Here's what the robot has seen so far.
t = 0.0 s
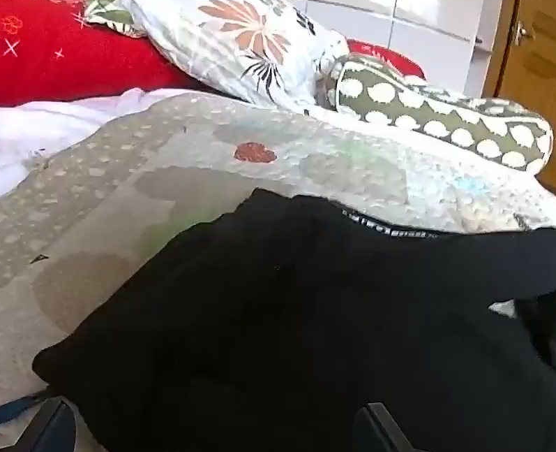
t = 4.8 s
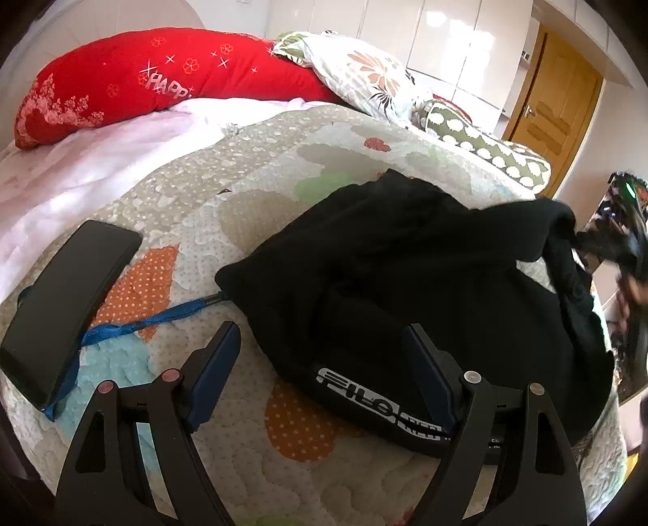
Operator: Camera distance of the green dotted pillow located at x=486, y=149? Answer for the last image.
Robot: Measured from the camera, the green dotted pillow located at x=486, y=149 is 48.7 cm away.
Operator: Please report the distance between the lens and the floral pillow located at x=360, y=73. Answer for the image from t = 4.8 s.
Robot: The floral pillow located at x=360, y=73 appears at a camera distance of 46.5 cm.
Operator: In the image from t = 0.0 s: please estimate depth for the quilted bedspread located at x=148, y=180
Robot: The quilted bedspread located at x=148, y=180 lies at roughly 39.3 cm from the camera.
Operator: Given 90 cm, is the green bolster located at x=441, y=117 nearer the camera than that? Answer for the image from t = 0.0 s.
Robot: Yes
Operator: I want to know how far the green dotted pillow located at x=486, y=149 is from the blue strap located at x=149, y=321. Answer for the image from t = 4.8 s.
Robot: The blue strap located at x=149, y=321 lies at a distance from the green dotted pillow located at x=486, y=149 of about 72.1 cm.
